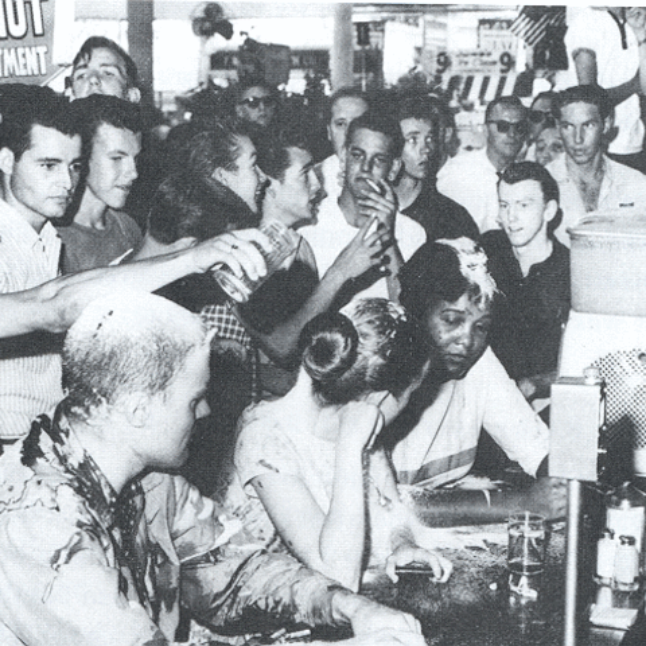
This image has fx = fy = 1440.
Report the longest visible dimension of the condiment bottle seen at (606, 556). Use centimetres. Number only. 10
For the seated woman at counter seen at (337, 450) and the young man with crew cut seen at (104, 183), whose distance to the camera is larger? young man with crew cut
